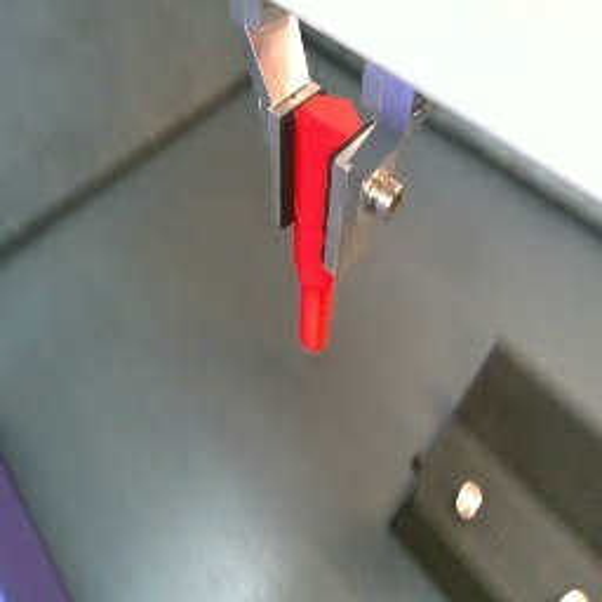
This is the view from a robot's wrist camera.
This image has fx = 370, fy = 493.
Prompt: Check whether the distance from the camera to the surface at 438,457 is below 300 mm.
[1] Yes
[2] No
Response: 1

Prompt: How far apart are the surface at 238,403 and the surface at 391,518 in real space, point to point?
[1] 51 mm
[2] 94 mm
Response: 2

Prompt: Which is farther from the spot the photo was taken from, the surface at 252,304 or the surface at 177,457?
[1] the surface at 252,304
[2] the surface at 177,457
Response: 1

Prompt: Work out how far the surface at 238,403 is from the camera's viewpoint.
[1] 622 mm
[2] 212 mm
[3] 1065 mm
[4] 363 mm
Response: 2

